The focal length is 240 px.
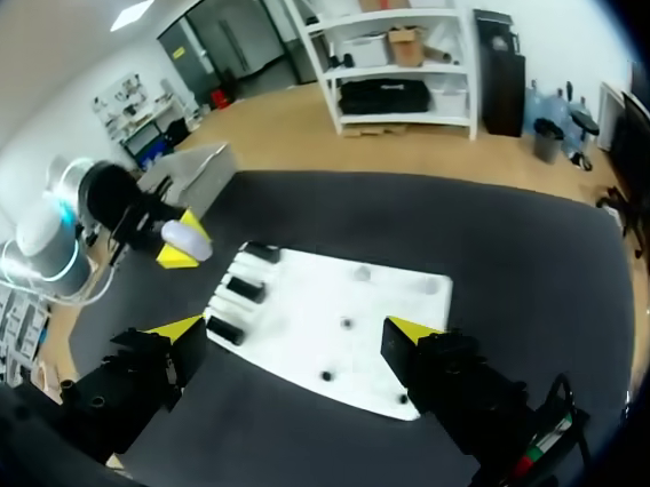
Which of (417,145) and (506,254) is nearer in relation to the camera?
(506,254)

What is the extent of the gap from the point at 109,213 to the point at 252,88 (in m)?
4.477

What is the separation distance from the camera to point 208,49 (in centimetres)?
290.7

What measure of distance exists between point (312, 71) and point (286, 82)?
55.6 centimetres

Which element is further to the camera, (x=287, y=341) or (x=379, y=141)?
(x=379, y=141)

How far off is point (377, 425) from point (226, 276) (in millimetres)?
288

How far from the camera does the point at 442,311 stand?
0.754ft

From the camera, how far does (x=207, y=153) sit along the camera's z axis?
538 millimetres

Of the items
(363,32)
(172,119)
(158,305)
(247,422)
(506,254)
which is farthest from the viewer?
(172,119)

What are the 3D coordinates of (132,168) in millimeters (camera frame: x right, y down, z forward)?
(-3433, -1347, 3182)

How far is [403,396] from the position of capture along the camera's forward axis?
0.190 m

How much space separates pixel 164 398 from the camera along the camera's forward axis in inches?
2.07

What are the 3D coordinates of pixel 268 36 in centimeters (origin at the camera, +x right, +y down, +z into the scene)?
(-79.1, -325.4, 267.0)

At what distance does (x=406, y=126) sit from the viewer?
178.2 cm

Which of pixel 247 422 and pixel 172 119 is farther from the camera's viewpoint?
pixel 172 119

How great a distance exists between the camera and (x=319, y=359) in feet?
0.773

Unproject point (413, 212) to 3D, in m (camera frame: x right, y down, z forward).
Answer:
(0.126, -0.044, 0.327)

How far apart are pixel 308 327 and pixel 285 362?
0.159ft

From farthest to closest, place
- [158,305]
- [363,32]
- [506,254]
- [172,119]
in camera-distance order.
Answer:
[172,119] > [363,32] > [158,305] > [506,254]

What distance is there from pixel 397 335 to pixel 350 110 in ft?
6.816

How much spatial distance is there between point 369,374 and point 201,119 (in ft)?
17.148

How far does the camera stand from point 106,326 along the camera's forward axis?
349mm

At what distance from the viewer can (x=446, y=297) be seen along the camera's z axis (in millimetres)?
237
